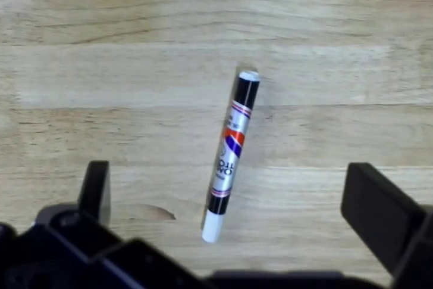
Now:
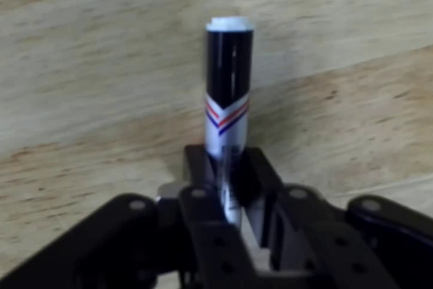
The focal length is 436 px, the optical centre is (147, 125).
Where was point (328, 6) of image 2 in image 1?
[275, 75]
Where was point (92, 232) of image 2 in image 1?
on the gripper
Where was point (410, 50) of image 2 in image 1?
[311, 104]
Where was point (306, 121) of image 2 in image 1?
[254, 126]
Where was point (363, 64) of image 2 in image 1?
[287, 106]
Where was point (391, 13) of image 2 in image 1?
[305, 85]
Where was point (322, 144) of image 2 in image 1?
[260, 139]
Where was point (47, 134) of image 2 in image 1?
[129, 104]
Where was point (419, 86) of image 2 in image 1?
[312, 123]
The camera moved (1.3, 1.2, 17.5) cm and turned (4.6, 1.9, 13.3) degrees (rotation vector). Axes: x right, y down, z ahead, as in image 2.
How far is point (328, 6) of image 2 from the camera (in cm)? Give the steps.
In image 1: (275, 75)
Lens distortion: small
Corrected for the turn = (275, 75) rotated by (-4.6, -1.9, -13.3) degrees = (248, 84)
Disparity in x = 248 - 328 = -80 px
Pixels from centre = 248 - 147 = 101 px
Depth = (focal length * move right - pixels from centre * move ahead) / disparity = (436 * 1.3 - 101 * 17.5) / (-80) = (566.8 - 1767.5) / (-80) = -1200.7 / (-80) = 15.0 cm
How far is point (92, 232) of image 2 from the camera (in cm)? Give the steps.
In image 1: it moves with the camera, so can't triangulate
Depth by eye: about 10.9 cm
